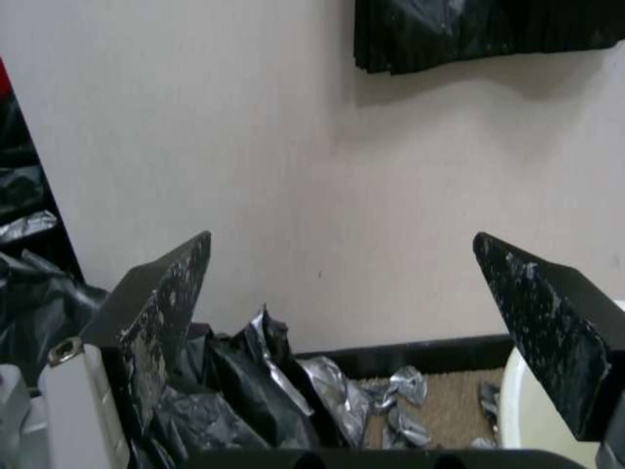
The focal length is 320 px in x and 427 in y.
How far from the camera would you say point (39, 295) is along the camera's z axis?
0.345 m

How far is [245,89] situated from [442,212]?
0.297 metres

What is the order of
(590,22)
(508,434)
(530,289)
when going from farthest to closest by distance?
(590,22)
(508,434)
(530,289)

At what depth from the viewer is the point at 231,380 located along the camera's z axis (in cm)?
37.1

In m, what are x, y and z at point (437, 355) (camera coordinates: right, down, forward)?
(0.208, 0.152, 0.540)

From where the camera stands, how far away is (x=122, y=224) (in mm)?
454

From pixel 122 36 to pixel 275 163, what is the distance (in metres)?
0.210

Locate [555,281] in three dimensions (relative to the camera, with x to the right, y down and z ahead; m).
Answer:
(0.069, 0.010, 0.092)

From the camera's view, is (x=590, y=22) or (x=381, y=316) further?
(x=381, y=316)

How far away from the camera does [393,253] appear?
0.478 metres

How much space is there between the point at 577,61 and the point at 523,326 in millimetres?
423

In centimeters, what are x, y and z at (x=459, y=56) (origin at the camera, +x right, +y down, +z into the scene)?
(16.4, -15.3, 36.1)

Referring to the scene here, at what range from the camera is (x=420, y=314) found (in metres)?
0.518

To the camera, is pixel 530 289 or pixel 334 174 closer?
pixel 530 289

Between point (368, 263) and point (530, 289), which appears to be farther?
point (368, 263)

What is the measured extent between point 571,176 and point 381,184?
0.260 metres

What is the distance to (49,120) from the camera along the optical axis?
402 millimetres

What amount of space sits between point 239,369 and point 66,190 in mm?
311

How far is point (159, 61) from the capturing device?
38.1cm

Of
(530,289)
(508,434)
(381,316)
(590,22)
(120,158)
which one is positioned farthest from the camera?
(381,316)

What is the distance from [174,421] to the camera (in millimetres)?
271

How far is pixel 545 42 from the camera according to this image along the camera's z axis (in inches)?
13.69

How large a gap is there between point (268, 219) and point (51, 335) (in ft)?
0.869
